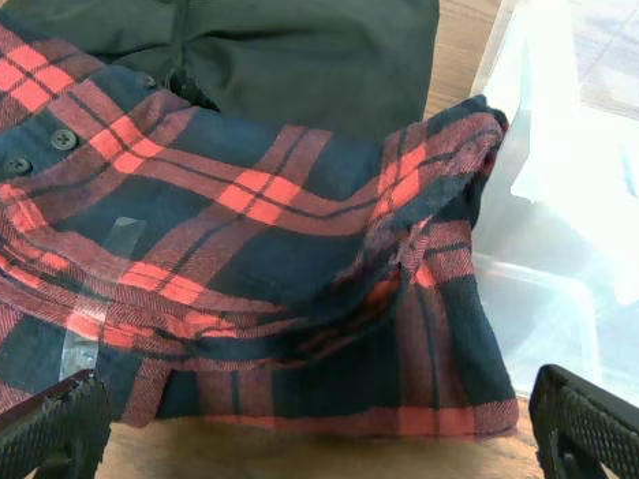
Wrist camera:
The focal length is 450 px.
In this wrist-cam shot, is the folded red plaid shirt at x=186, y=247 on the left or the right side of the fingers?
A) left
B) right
A)
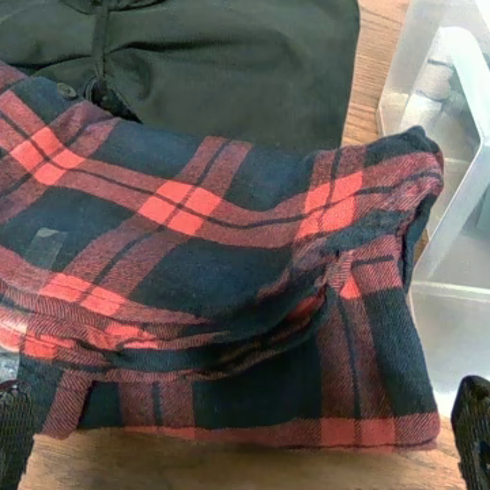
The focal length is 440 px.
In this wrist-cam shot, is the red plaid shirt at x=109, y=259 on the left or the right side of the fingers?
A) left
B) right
A)
